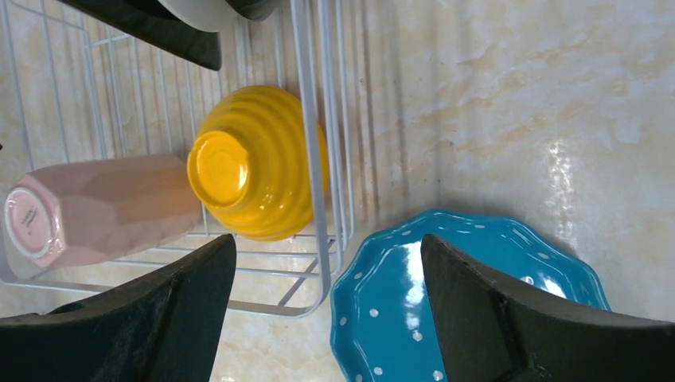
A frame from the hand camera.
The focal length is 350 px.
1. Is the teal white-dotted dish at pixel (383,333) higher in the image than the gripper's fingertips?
No.
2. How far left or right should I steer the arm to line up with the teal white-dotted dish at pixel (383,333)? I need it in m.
Right by 0.041m.
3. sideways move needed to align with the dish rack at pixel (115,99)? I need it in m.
Left by 0.236m.
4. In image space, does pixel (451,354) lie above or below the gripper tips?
Below.
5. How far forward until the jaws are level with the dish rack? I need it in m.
0.236m.
